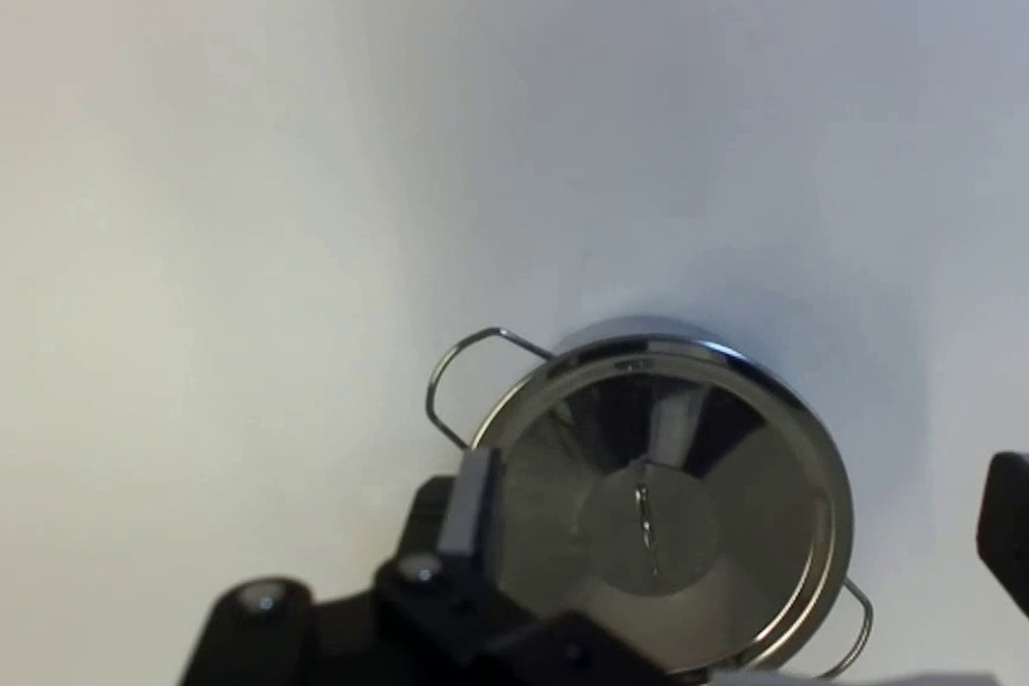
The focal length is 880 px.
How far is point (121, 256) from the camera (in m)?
0.290
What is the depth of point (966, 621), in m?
0.290
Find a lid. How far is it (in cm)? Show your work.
Location: (676, 484)
Edges: (487, 419), (845, 571)
Apparent span = √((845 - 487)² + (571 - 419)²) = 389 px
Physical span ≈ 9.6 cm
Distance = focal length × physical span / apparent span = 880 × 9.6 / 389 = 21.7 cm
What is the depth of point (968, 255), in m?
0.261
